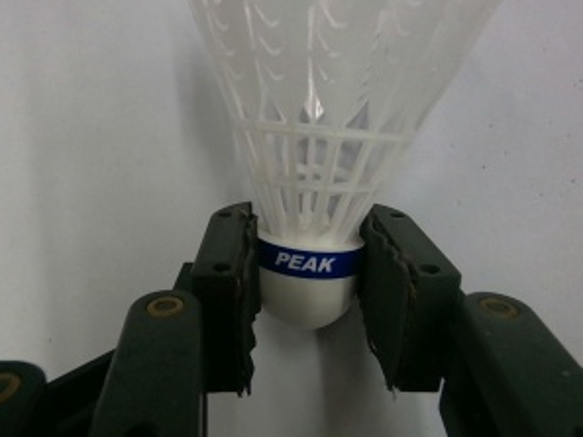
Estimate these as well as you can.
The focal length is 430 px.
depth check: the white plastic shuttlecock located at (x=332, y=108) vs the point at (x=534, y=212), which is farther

point at (x=534, y=212)

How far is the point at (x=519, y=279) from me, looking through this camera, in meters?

0.107

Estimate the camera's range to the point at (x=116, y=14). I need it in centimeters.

12.3

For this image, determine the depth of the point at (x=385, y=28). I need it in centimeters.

6.7

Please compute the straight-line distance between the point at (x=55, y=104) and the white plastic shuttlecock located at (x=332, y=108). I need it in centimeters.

9.4

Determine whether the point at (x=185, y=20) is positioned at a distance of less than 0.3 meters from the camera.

yes

